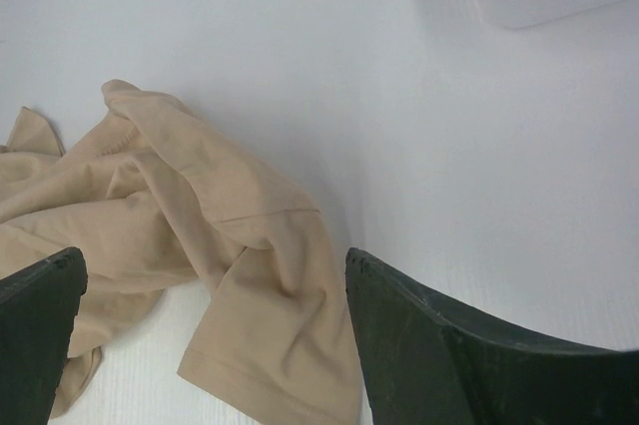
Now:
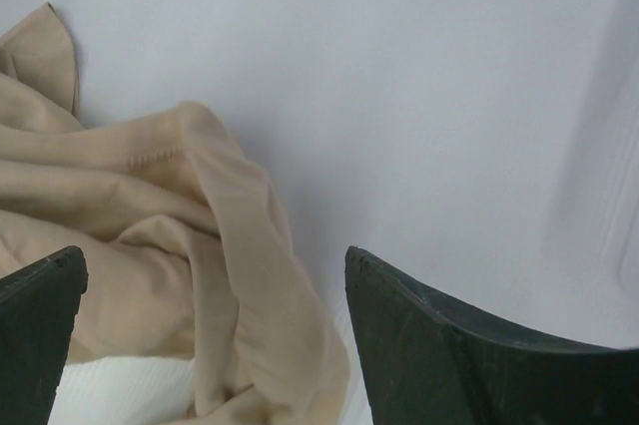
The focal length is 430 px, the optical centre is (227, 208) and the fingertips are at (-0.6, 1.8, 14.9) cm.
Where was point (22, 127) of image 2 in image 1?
[26, 178]
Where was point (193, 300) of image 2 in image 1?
[154, 197]
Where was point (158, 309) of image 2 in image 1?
[136, 218]
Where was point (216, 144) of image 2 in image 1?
[130, 92]
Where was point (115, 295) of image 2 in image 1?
[106, 226]
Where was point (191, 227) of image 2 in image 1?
[138, 155]
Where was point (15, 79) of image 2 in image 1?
[13, 152]
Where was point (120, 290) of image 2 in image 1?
[108, 221]
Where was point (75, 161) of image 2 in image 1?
[64, 175]
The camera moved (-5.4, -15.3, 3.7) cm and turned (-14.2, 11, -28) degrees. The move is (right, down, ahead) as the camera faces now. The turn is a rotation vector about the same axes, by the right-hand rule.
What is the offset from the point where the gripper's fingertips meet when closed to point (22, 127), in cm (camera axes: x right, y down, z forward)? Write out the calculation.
In image 1: (26, 178)
Lens distortion: small
Corrected for the turn = (26, 178) rotated by (14.2, -11, 28) degrees = (-30, -75)
Disparity in y = -75 - 127 = -202 px
Pixels from centre = -75 - 208 = -283 px
Depth = (focal length * move down - pixels from centre * move ahead) / disparity = (430 * (-15.3) - (-283) * 3.7) / (-202) = (-6579 - (-1047.1)) / (-202) = -5531.9 / (-202) = 27.4 cm
Right of the camera = (x - centre x) * depth / focal length = (22 - 227) * 27.4 / 430 = -13.1 cm
Down from the camera = (y - centre y) * depth / focal length = (127 - 208) * 27.4 / 430 = -5.2 cm
From the fingertips = (right, down, depth) - fingertips = (-13.1, -5.2, 27.4) - (-0.6, 1.8, 14.9) = (-12.5, -7.0, 12.5) cm
Would closing now pinch that exact spot? no
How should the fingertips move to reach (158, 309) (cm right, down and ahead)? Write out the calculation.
In image 1: (136, 218)
Lens distortion: small
Corrected for the turn = (136, 218) rotated by (14.2, -11, 28) degrees = (76, 41)
Disparity in y = 41 - 309 = -268 px
Pixels from centre = 41 - 208 = -167 px
Depth = (focal length * move down - pixels from centre * move ahead) / disparity = (430 * (-15.3) - (-167) * 3.7) / (-268) = (-6579 - (-617.9)) / (-268) = -5961.1 / (-268) = 22.2 cm
Right of the camera = (x - centre x) * depth / focal length = (158 - 227) * 22.2 / 430 = -3.6 cm
Down from the camera = (y - centre y) * depth / focal length = (309 - 208) * 22.2 / 430 = 5.2 cm
From the fingertips = (right, down, depth) - fingertips = (-3.6, 5.2, 22.2) - (-0.6, 1.8, 14.9) = (-3.0, 3.4, 7.3) cm
Would closing now pinch that exact spot? no
